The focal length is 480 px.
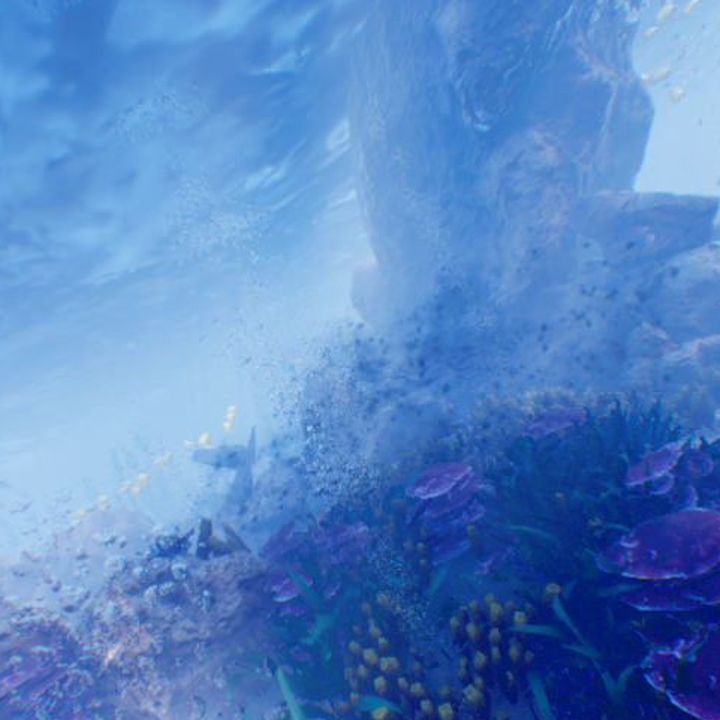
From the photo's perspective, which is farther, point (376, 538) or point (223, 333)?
point (223, 333)

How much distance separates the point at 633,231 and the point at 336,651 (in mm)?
13361

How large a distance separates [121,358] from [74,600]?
75.0 ft

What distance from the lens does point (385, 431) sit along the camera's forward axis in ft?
47.3

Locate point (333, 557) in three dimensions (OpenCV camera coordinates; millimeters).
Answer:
(-420, 2961, 6879)

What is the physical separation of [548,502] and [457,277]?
37.6ft

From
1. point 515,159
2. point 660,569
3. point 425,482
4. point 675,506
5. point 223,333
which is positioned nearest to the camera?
point 660,569

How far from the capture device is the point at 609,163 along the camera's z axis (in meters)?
15.7

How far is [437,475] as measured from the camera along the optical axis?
6.76 meters

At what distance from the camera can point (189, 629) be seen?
5518 mm

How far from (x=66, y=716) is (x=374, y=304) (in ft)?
59.1

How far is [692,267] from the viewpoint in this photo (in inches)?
464

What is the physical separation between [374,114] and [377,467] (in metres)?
11.6

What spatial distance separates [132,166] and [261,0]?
580 cm

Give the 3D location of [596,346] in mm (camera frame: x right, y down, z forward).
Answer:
(6070, -268, 13145)

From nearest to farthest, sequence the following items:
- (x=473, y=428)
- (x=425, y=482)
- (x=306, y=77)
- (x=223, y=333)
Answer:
(x=425, y=482) → (x=473, y=428) → (x=306, y=77) → (x=223, y=333)

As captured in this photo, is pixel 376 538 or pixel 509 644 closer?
pixel 509 644

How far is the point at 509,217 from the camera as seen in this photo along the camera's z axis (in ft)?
45.6

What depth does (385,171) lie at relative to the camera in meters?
16.9

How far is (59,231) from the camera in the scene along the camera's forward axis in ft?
49.7

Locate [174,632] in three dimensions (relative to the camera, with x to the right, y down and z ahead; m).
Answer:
(-2.29, 3.36, 5.43)

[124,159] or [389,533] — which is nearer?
[389,533]

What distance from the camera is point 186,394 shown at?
231ft
